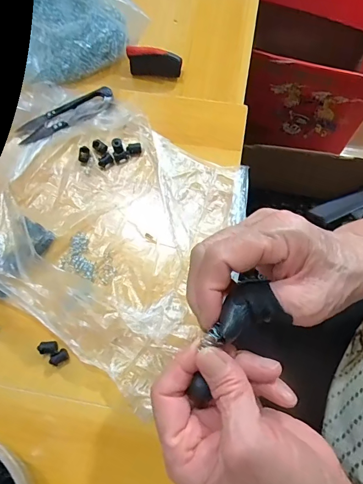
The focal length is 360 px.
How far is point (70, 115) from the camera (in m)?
0.354
